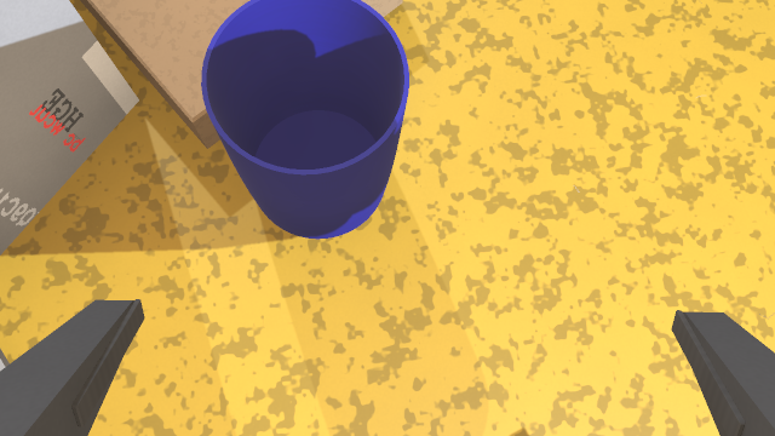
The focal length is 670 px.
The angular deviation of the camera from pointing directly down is 15°.
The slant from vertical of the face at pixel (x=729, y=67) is 90°.
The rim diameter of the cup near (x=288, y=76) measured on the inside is 4.3 cm.
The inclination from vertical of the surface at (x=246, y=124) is 2°.
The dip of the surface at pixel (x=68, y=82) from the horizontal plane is 90°.
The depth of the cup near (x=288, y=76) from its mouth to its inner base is 6.2 cm.
